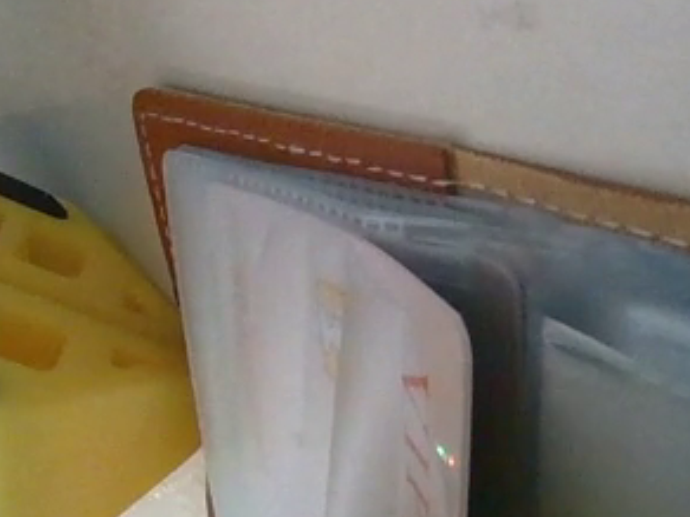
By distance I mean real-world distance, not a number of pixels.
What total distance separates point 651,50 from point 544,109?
0.45 inches

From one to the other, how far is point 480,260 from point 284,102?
35mm

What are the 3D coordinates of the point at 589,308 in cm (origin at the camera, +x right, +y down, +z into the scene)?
(2.0, 0.4, 7.4)

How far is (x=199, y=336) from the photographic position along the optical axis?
11.9 centimetres

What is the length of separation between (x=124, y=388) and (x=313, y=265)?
4.3cm

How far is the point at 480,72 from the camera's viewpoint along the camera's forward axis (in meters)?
0.079

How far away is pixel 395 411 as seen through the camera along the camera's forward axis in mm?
86

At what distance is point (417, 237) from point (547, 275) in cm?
1.3

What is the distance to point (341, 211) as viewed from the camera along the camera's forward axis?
91 mm

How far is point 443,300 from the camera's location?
77 millimetres

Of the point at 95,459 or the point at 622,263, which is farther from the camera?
the point at 95,459

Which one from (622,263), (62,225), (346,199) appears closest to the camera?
(622,263)

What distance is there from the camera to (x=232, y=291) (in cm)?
10.8

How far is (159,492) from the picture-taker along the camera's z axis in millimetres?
181

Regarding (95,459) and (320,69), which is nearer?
(320,69)

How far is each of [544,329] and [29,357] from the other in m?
0.077

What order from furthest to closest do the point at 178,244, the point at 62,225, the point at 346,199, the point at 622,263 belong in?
the point at 62,225, the point at 178,244, the point at 346,199, the point at 622,263

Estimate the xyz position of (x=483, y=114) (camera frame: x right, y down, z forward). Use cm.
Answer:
(1.2, -1.2, 8.0)

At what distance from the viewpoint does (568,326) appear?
7.5 cm

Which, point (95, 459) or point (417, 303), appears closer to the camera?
point (417, 303)

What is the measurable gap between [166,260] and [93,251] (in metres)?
0.020

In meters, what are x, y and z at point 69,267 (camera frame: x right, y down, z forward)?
(-0.041, 0.001, 0.145)

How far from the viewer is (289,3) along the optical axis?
9.7 centimetres
